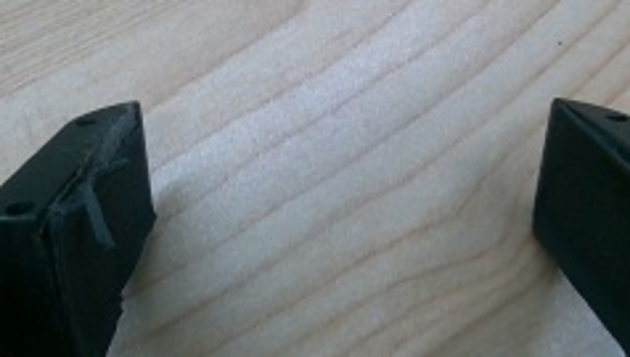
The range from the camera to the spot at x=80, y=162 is 2.9 inches.
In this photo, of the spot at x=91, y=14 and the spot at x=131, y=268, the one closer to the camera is the spot at x=131, y=268.
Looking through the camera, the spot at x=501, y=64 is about 4.8 inches away.
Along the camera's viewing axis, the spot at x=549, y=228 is 3.9 inches out.
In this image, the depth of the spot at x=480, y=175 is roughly 4.4 inches.
